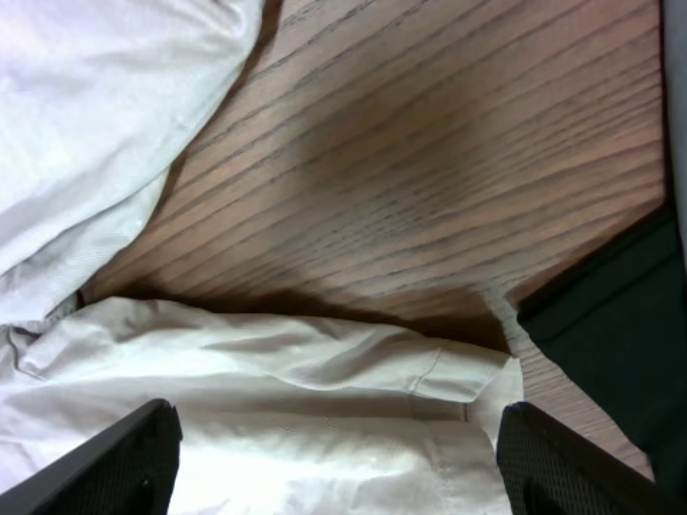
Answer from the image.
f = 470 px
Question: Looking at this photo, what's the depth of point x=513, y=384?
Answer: Approximately 22.5 cm.

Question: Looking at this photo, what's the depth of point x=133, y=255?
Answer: Approximately 22.3 cm.

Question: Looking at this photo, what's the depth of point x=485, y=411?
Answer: Approximately 23.0 cm.

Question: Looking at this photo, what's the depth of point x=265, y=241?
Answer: Approximately 21.6 cm.

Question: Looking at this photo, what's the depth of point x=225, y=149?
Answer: Approximately 20.0 cm.

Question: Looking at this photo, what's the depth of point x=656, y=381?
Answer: Approximately 22.7 cm.

